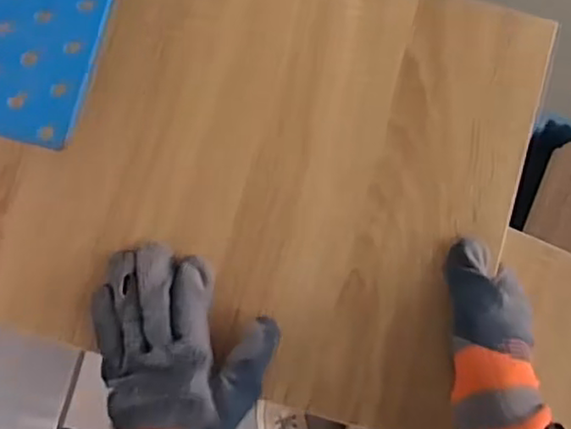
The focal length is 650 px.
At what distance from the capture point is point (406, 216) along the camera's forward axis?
1.567 ft

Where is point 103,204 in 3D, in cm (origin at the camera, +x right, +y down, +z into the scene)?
(-13.5, -0.8, 50.0)

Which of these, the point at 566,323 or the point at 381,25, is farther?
the point at 566,323

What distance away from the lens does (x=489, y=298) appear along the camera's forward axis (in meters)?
0.438

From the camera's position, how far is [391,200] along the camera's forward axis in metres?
0.478

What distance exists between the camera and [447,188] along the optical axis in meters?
0.475

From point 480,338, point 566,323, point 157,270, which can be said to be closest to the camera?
point 480,338

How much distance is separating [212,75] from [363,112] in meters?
0.121

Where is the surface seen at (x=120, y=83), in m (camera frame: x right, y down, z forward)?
(-0.125, -0.101, 0.506)

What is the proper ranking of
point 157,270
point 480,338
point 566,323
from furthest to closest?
1. point 566,323
2. point 157,270
3. point 480,338

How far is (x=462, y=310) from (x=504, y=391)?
5.9 cm

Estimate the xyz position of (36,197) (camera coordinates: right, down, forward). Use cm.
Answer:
(-18.4, -1.4, 50.0)

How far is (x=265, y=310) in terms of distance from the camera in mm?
483

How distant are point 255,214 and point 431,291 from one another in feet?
0.468

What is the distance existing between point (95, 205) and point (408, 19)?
0.277m

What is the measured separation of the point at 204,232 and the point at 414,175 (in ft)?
0.532

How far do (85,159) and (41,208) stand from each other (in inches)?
1.87

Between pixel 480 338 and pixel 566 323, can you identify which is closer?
pixel 480 338

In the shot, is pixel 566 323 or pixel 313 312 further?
pixel 566 323

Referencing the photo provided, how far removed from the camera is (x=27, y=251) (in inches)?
19.56

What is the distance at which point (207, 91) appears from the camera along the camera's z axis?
1.647 ft

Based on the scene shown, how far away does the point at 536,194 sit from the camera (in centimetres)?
118.0

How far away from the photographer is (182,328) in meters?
0.455
